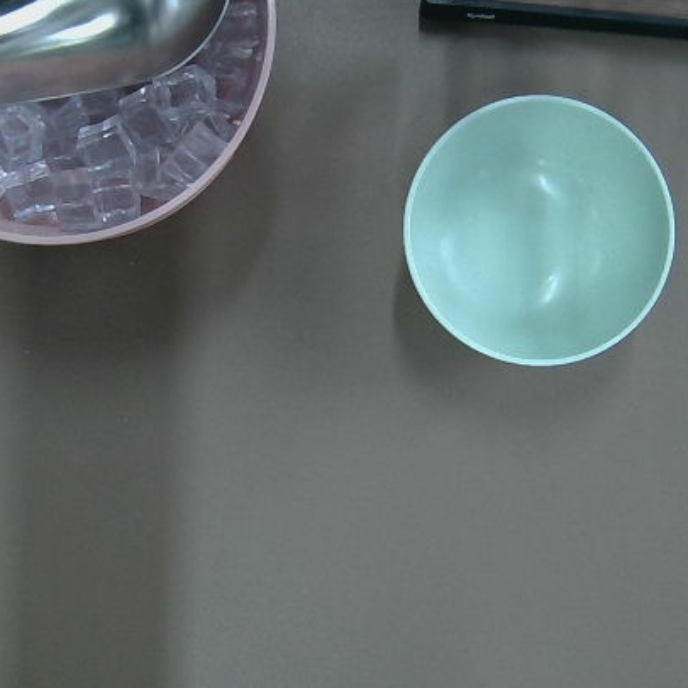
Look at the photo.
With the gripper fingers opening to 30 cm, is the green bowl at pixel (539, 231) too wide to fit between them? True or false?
False

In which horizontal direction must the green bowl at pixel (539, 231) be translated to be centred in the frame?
Left

